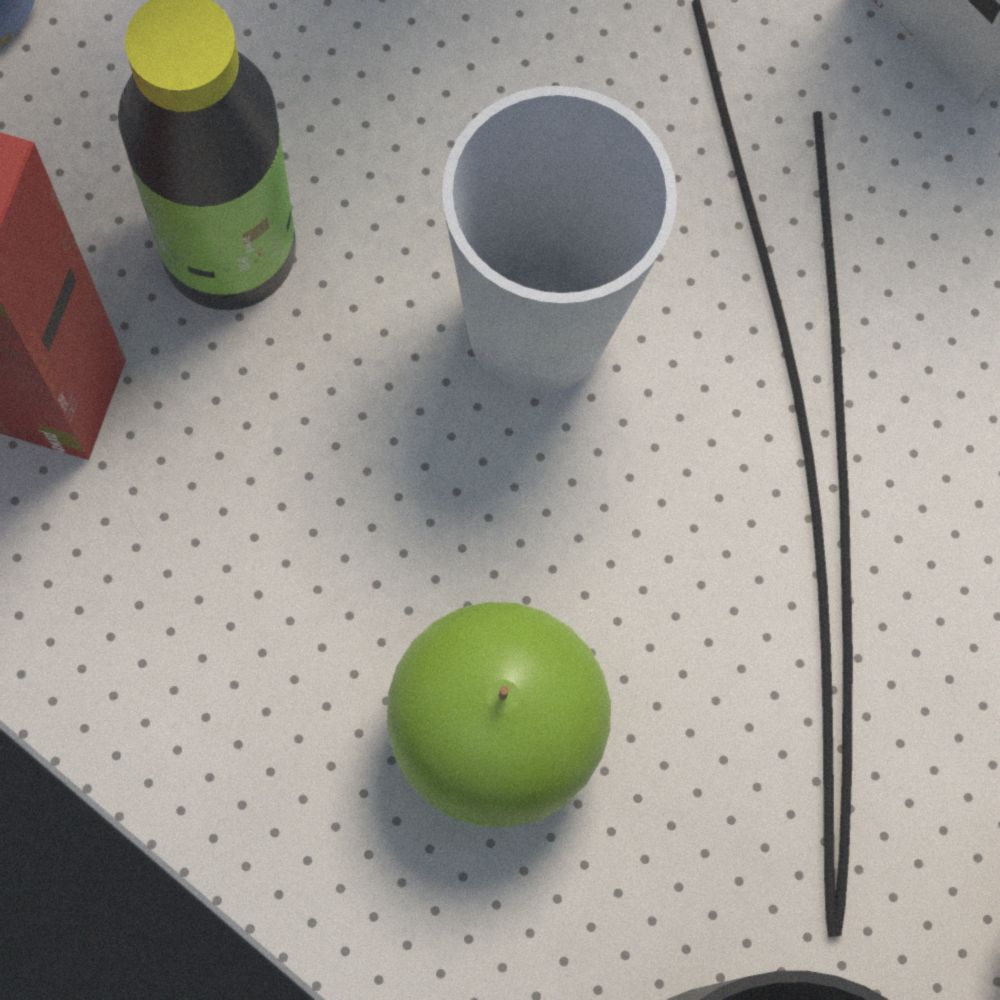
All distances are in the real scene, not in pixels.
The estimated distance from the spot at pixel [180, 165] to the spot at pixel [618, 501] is 18.8 cm.
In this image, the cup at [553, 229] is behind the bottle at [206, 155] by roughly 8.7 cm.
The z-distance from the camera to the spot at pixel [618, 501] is 67.4 cm.
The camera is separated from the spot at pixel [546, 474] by 67.6 cm.
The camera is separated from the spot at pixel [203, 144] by 57.5 cm.
